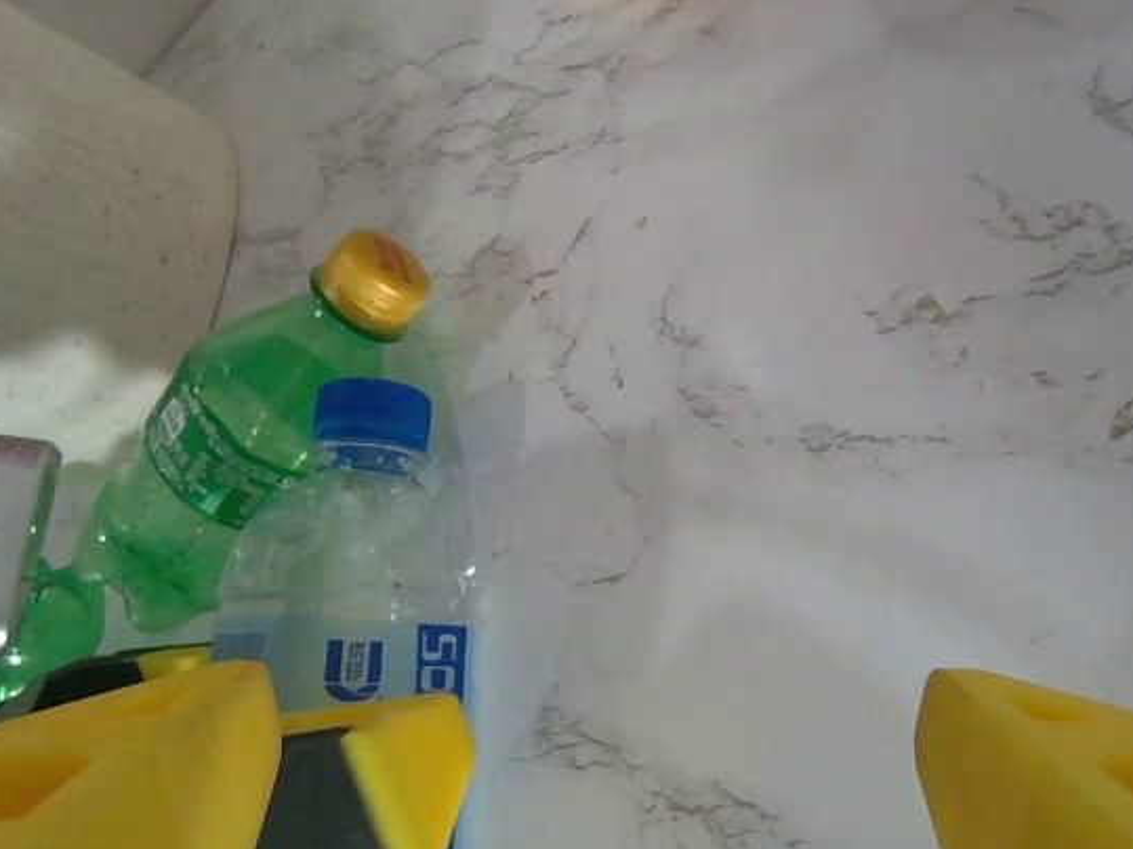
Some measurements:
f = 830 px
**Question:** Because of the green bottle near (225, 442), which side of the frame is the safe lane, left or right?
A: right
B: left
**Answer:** A

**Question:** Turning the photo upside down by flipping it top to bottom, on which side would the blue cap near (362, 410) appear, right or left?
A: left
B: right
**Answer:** A

